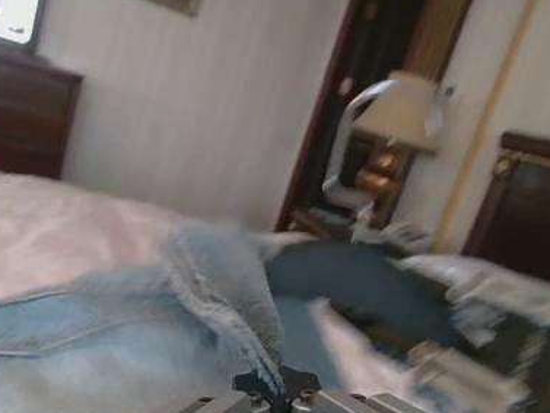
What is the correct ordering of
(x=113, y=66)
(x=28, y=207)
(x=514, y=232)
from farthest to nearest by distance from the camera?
(x=113, y=66)
(x=514, y=232)
(x=28, y=207)

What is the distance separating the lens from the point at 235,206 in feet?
13.152

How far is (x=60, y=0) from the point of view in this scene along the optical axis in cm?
322.9

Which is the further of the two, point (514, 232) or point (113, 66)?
point (113, 66)

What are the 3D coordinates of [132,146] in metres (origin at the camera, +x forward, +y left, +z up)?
(3.603, 0.900, 0.373)

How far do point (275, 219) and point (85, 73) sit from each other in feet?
5.309

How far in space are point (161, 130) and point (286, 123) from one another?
87.5 cm

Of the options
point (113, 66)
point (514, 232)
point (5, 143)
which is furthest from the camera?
point (113, 66)

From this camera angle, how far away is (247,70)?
12.440ft

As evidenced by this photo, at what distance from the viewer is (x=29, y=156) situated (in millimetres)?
2902

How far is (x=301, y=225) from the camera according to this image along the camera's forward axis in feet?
9.058

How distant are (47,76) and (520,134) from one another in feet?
7.201

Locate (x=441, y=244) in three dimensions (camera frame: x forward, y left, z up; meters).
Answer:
(2.699, -0.764, -0.179)

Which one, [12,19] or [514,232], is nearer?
[514,232]

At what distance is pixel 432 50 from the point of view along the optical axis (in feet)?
10.008

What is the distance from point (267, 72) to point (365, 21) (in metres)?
0.709

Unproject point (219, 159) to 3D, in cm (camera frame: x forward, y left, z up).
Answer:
(386.8, 37.5, 30.7)

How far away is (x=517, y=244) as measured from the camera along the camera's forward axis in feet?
7.501

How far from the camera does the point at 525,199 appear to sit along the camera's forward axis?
2296 millimetres

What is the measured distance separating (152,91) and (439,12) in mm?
1697

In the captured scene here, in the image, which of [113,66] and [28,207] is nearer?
[28,207]

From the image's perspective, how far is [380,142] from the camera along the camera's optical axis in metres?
2.808

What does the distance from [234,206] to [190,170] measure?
0.417 metres
